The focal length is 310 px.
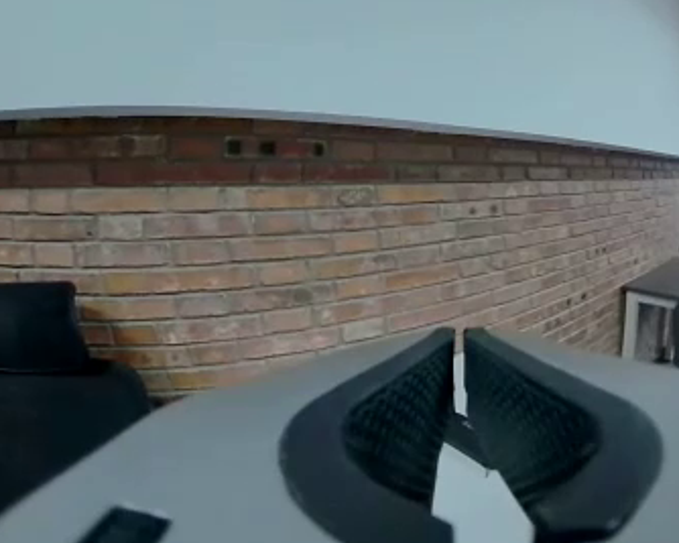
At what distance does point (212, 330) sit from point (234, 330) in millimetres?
51

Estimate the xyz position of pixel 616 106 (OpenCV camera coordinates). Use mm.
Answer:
(1046, -595, 735)

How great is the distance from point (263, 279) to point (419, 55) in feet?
2.098

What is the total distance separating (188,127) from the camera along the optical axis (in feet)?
2.140

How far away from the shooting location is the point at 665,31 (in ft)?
2.410

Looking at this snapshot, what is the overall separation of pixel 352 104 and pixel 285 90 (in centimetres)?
13.8

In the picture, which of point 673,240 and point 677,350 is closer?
point 677,350

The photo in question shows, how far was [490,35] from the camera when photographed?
0.583 m

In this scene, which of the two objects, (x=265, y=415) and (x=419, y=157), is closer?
(x=265, y=415)

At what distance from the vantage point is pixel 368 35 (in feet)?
1.771

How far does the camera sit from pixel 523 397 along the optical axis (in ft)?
0.254

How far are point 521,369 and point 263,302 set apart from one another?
0.736m

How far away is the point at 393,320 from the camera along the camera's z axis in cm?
85.9

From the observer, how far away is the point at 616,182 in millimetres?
988

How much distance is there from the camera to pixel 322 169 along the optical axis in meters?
0.734

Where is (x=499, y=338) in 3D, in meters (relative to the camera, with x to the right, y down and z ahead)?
(0.051, 0.025, 0.096)

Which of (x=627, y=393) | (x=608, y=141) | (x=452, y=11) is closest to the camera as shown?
(x=627, y=393)

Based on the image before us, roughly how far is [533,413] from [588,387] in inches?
0.69

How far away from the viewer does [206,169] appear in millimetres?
684

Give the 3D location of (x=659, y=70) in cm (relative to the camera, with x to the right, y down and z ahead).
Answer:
(161.1, -97.1, 76.9)

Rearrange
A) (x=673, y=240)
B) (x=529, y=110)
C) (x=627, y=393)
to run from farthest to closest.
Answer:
(x=673, y=240) → (x=529, y=110) → (x=627, y=393)

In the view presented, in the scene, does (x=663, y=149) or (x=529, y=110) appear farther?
(x=663, y=149)

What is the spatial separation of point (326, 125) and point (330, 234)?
27.0cm
